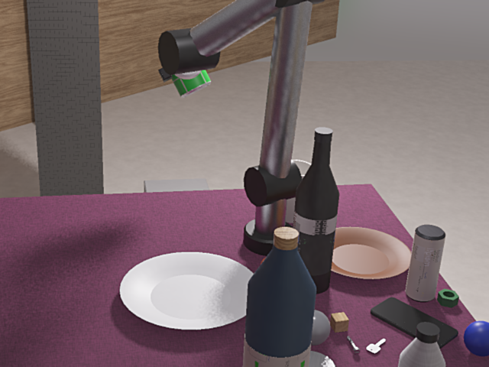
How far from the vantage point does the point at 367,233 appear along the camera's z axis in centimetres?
160.2

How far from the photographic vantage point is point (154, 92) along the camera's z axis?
16.990 feet

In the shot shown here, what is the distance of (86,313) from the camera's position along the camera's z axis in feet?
4.365

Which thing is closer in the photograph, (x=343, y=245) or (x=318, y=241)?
(x=318, y=241)

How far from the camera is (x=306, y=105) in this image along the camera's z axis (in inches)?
200.40

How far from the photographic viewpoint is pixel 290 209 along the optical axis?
1646mm

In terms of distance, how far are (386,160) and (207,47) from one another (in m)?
3.074

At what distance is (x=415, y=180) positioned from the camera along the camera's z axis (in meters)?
4.101

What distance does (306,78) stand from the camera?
5609mm

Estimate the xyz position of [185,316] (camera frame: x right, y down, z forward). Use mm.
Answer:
(-100, 224, 1331)

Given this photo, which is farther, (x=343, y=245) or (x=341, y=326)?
(x=343, y=245)

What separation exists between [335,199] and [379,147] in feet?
10.515

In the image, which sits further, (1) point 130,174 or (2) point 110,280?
(1) point 130,174

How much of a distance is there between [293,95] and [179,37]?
0.224m

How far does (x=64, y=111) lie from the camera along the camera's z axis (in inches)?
122.01

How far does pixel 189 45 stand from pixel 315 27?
17.033ft

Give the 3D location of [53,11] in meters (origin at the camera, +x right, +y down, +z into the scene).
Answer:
(-0.710, -0.637, 2.928)
